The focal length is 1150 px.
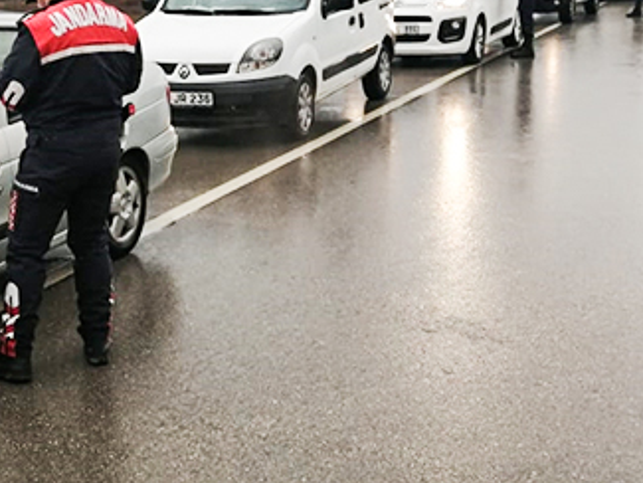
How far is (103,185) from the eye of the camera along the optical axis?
197 inches

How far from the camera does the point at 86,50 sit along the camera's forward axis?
476 centimetres

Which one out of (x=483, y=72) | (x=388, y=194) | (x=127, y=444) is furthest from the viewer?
(x=483, y=72)

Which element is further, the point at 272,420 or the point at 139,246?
the point at 139,246

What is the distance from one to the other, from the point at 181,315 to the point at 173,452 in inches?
62.6

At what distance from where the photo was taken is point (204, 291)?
20.5ft

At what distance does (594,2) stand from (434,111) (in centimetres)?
1438

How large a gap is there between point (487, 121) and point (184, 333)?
6.93 m

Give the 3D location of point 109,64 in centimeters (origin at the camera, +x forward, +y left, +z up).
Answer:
(487, 91, 76)

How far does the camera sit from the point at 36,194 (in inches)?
189

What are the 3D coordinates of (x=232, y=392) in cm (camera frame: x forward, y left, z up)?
(487, 38, -62)

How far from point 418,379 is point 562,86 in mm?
10019

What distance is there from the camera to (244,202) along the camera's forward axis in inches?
329

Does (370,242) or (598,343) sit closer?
(598,343)

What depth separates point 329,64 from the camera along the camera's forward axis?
1138 cm

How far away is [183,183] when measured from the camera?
901 cm

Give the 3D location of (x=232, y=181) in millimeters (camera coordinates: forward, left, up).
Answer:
(9103, 703, 476)

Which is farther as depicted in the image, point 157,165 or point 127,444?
point 157,165

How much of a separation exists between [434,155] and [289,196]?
6.63 feet

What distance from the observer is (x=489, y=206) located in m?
8.27

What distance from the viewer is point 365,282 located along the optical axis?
648cm

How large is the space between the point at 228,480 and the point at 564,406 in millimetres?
1510

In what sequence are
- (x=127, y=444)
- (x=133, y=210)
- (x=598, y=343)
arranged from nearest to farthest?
(x=127, y=444) < (x=598, y=343) < (x=133, y=210)
